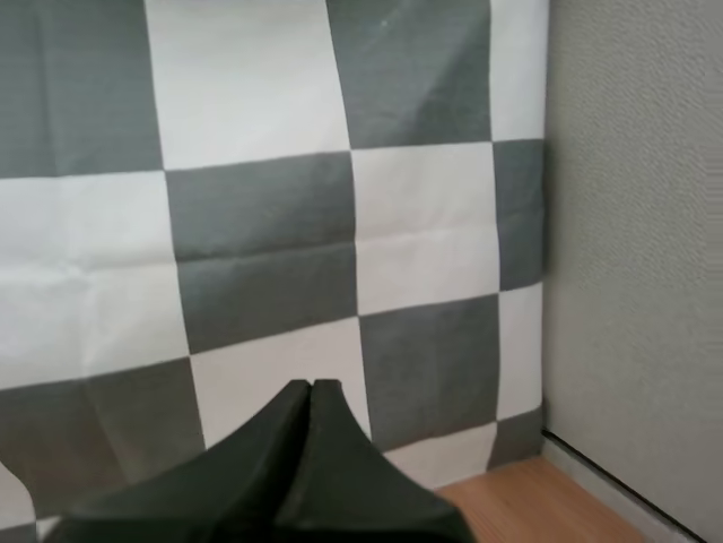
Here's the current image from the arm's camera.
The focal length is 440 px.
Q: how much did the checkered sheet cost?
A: can't tell from a photo
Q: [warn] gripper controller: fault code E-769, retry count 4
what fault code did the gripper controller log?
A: the gripper controller logged fault code E-769.
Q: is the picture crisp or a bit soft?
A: a bit soft and blurry
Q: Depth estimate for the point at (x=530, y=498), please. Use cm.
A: 50.8 cm
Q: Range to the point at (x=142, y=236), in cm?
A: 34.7 cm
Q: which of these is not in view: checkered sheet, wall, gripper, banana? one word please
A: banana
